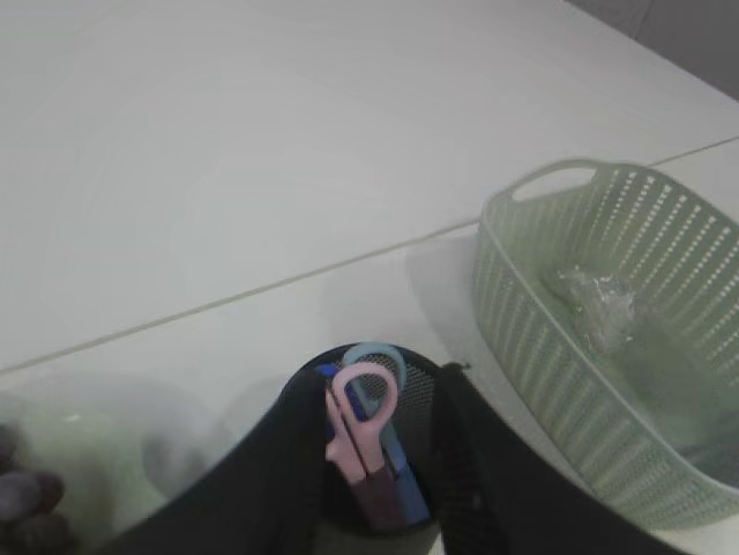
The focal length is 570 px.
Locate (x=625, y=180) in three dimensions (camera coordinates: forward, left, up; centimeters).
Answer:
(38.1, -17.0, 5.2)

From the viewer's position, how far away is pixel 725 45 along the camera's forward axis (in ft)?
3.74

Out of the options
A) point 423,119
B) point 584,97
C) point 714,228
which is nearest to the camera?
point 714,228

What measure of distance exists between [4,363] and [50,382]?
1.29 inches

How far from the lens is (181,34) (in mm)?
634

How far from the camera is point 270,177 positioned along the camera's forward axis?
0.48m

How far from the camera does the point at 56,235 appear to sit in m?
0.41

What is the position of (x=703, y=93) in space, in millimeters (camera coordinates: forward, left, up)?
(645, -375, 186)

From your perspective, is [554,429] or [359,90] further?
[359,90]

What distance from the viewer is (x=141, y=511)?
0.795 ft

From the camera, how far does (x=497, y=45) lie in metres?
0.69

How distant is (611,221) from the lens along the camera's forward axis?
401 millimetres

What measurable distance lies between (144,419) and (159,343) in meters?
0.05

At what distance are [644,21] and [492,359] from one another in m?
1.20

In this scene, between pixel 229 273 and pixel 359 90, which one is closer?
pixel 229 273

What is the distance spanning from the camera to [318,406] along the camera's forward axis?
0.10 meters

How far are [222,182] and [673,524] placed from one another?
1.252 feet
